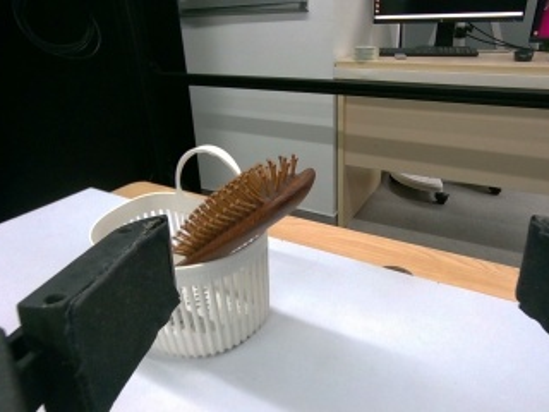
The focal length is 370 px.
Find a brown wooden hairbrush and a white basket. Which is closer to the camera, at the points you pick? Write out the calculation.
Brown wooden hairbrush: pixel (265, 193), depth: about 25.3 cm
White basket: pixel (222, 311), depth: about 30.3 cm
Compare the depths: 25.3 < 30.3
Answer: brown wooden hairbrush
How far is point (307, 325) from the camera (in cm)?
35.3
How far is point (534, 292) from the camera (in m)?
0.087
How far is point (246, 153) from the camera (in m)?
1.727
